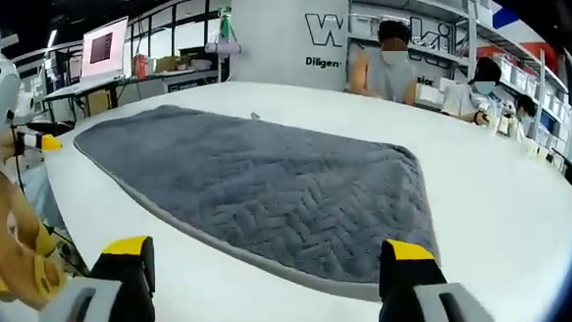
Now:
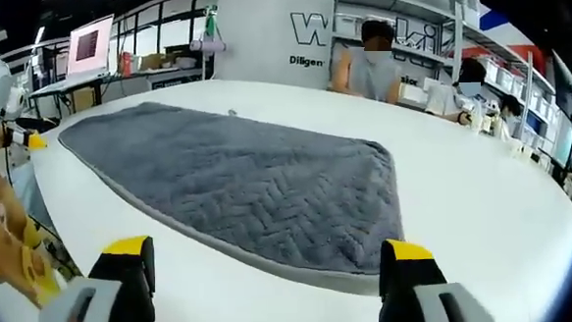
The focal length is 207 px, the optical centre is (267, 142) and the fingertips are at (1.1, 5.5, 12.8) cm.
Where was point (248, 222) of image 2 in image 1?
[285, 234]
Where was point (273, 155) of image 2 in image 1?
[303, 162]
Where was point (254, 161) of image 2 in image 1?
[284, 168]
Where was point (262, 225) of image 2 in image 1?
[300, 237]
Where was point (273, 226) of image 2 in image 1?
[311, 238]
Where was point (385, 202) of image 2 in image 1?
[417, 209]
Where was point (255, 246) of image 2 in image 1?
[295, 261]
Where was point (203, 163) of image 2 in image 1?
[231, 171]
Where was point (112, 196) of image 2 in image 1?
[133, 205]
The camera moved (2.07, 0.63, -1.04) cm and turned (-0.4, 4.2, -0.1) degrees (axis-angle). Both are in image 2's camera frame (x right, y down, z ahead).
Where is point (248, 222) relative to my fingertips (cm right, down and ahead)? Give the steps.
Match in image 1: (285, 234)
Lens distortion: too large to triangulate
Estimated depth ~ 17.9 cm
Right of the camera ~ -1.7 cm
Down from the camera ~ 7.3 cm
Offset = (right, down, depth) - fingertips = (-1.7, 7.3, 17.9) - (1.1, 5.5, 12.8) = (-2.8, 1.8, 5.1) cm
Between the fingers? no
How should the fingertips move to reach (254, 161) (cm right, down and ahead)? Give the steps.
Match in image 1: (284, 168)
Lens distortion: small
Corrected for the turn = (284, 168) rotated by (0.4, -4.2, 0.1) degrees = (269, 166)
Disparity in x = 269 - 254 = 15 px
Pixels from centre = 269 - 267 = 2 px
Depth = (focal length * move right - pixels from centre * move ahead) / disparity = (207 * 2.07 - 2 * (-1.04)) / 15 = (428.49 - (-2.08)) / 15 = 430.57 / 15 = 28.7 cm
Right of the camera = (x - centre x) * depth / focal length = (254 - 267) * 28.7 / 207 = -1.8 cm
Down from the camera = (y - centre y) * depth / focal length = (161 - 142) * 28.7 / 207 = 2.6 cm
Offset = (right, down, depth) - fingertips = (-1.8, 2.6, 28.7) - (1.1, 5.5, 12.8) = (-2.9, -2.9, 15.9) cm
Between the fingers? no
